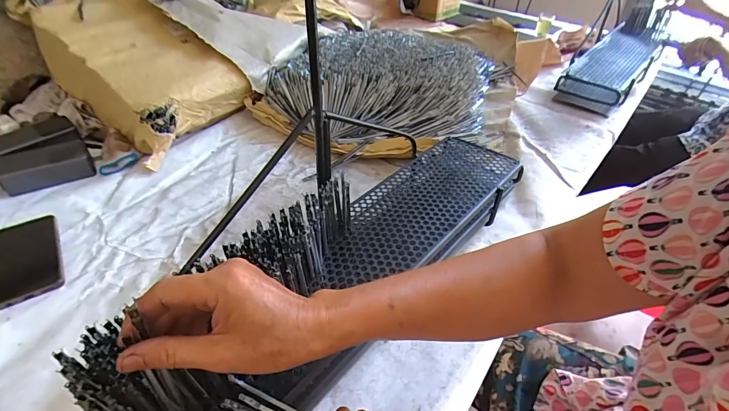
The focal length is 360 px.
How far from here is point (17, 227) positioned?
0.563 m

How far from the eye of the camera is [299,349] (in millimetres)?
241

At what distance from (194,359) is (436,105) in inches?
28.45

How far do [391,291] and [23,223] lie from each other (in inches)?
24.58

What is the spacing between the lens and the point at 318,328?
24.8cm

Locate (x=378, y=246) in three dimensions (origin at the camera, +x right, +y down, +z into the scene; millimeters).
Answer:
(17, 50, 449)

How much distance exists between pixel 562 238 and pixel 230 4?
1063 millimetres

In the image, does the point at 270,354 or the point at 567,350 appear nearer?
the point at 270,354

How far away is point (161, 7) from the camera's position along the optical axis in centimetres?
81.6

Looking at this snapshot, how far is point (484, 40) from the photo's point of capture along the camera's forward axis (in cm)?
114.8

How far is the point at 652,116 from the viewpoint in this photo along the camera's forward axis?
109.0 cm

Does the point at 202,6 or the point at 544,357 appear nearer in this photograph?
the point at 544,357

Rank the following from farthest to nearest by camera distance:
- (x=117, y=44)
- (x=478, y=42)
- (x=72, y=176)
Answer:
(x=478, y=42) → (x=117, y=44) → (x=72, y=176)

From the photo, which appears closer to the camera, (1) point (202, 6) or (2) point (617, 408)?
(2) point (617, 408)

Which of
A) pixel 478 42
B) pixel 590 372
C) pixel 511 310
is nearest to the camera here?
pixel 511 310

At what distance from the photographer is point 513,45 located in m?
1.085

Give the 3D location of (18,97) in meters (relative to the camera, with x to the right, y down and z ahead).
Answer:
(-0.764, -0.238, 0.804)

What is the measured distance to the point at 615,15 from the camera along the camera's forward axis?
4.076ft

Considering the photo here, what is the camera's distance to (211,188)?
0.655 m

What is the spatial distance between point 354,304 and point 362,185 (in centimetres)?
43.2

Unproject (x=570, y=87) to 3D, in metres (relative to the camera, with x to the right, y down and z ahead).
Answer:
(0.563, -0.323, 0.996)

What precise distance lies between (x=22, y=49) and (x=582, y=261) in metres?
1.135

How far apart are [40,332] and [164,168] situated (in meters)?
0.336
